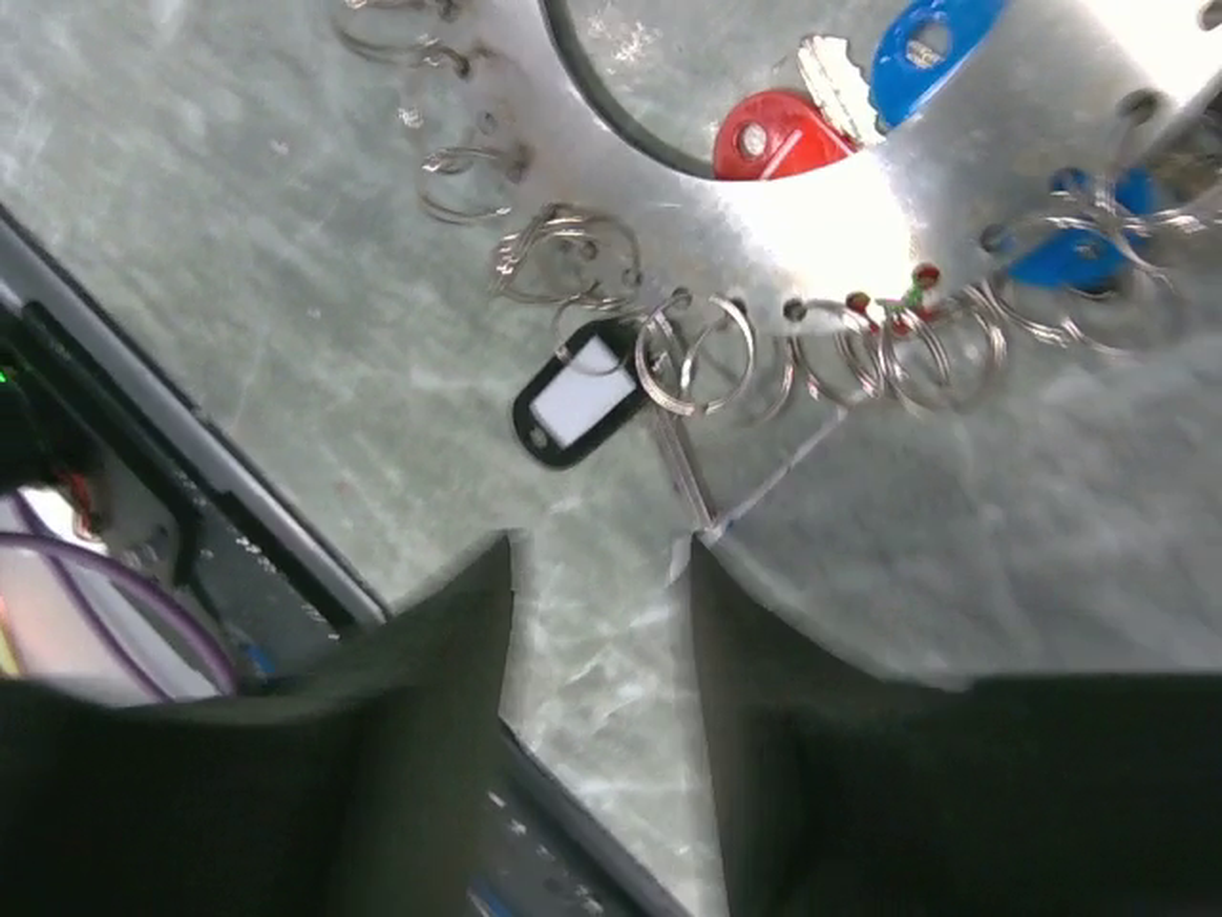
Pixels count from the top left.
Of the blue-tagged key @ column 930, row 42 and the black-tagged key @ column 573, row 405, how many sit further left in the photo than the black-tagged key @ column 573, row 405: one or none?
none

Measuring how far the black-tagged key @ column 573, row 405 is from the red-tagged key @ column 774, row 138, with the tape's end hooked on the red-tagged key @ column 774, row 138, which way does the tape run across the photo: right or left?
left

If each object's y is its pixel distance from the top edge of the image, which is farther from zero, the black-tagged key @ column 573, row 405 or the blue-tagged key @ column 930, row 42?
the black-tagged key

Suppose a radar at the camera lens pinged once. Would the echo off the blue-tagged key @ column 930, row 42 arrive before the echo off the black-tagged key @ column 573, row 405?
yes

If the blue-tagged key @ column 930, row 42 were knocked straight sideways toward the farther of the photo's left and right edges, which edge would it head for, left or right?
left

